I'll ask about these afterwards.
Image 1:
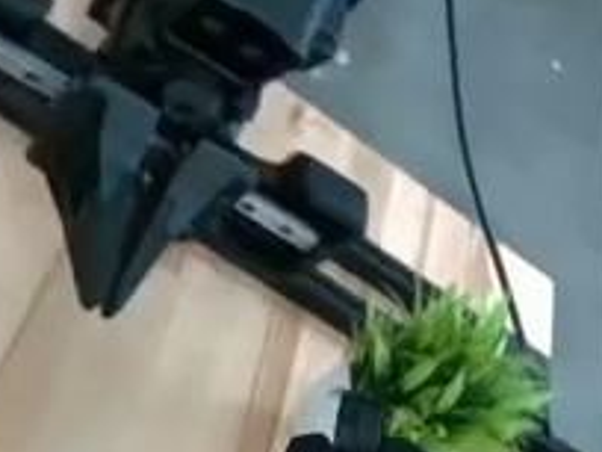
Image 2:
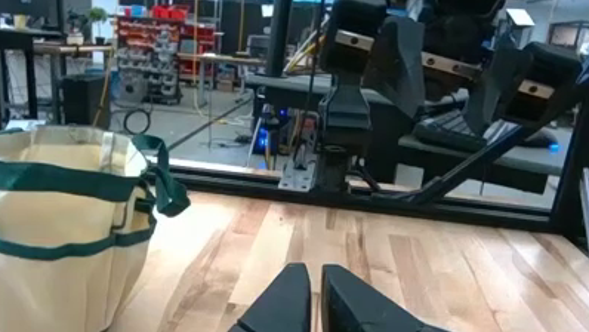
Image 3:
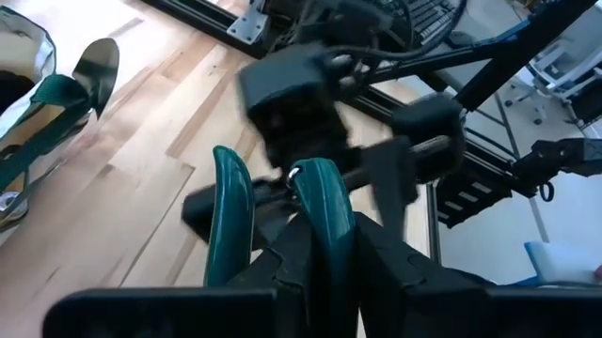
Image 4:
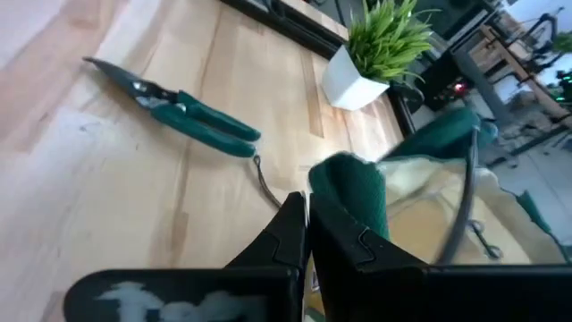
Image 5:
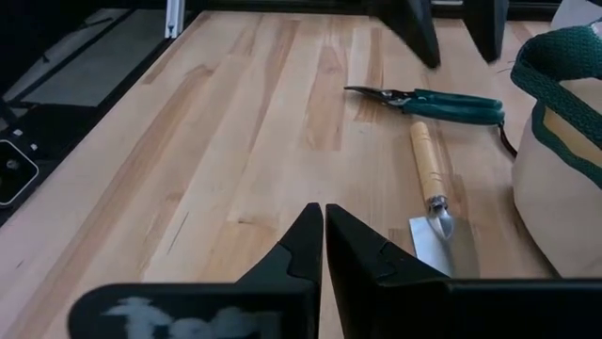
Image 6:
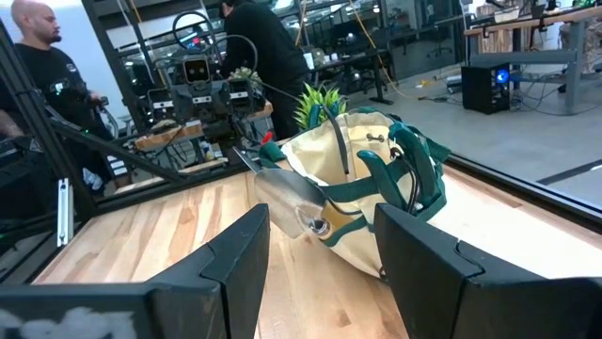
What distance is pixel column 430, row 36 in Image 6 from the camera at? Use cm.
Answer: 478.8 centimeters.
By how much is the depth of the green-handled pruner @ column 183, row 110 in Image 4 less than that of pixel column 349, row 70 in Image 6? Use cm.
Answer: 446.0 centimeters.
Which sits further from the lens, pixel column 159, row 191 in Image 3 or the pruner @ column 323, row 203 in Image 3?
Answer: Pixel column 159, row 191 in Image 3.
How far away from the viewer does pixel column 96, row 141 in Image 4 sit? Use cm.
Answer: 22.0 centimeters.
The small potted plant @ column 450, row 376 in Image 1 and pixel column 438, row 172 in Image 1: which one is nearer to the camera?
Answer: The small potted plant @ column 450, row 376 in Image 1.
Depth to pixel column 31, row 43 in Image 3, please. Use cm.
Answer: 26.4 centimeters.
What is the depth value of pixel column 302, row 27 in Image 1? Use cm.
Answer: 35.0 centimeters.
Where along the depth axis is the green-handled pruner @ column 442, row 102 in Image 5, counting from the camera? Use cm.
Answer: 32.0 centimeters.
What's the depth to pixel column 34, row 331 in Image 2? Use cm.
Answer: 34.2 centimeters.
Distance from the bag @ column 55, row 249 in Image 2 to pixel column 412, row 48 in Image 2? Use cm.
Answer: 28.9 centimeters.
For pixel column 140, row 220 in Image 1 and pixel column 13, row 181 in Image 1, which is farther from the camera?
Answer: Pixel column 13, row 181 in Image 1.
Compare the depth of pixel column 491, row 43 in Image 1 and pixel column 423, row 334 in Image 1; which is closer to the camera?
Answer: Pixel column 423, row 334 in Image 1.
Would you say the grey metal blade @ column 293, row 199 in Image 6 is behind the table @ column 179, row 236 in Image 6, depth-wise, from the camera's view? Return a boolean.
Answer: False
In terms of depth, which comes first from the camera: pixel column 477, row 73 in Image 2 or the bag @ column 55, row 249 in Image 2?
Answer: The bag @ column 55, row 249 in Image 2.
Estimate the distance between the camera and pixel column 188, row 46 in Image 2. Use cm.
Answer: 446.6 centimeters.
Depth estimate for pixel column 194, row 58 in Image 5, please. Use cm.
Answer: 43.2 centimeters.
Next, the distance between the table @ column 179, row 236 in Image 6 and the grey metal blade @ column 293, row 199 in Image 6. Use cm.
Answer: 36.7 centimeters.
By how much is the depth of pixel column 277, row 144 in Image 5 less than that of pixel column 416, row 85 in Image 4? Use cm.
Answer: 303.9 centimeters.
